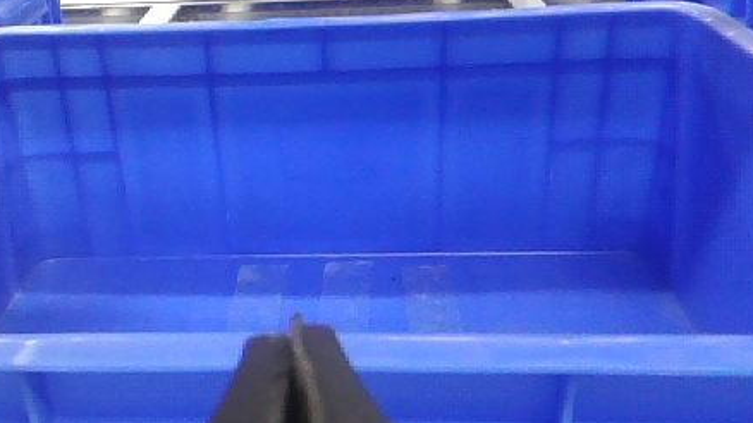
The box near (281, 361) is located 1.7 centimetres from the end effector's fingertips.
